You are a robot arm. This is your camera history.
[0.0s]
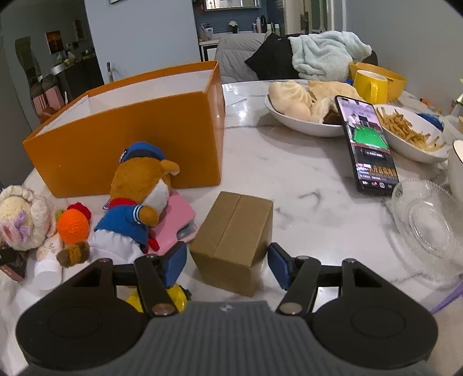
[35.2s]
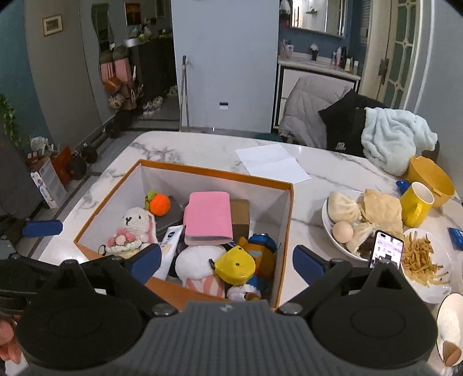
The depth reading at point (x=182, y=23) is 1282 mm.
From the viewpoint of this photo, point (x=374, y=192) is 426 mm away.
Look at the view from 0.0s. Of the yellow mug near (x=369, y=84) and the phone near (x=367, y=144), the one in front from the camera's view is the phone.
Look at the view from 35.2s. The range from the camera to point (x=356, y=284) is 80 mm.
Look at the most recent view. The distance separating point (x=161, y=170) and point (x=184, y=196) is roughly 71 mm.
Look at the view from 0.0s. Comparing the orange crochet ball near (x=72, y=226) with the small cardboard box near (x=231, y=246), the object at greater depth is the orange crochet ball.
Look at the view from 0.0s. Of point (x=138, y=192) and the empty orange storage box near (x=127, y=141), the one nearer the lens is point (x=138, y=192).
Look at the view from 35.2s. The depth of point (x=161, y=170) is 407 mm.
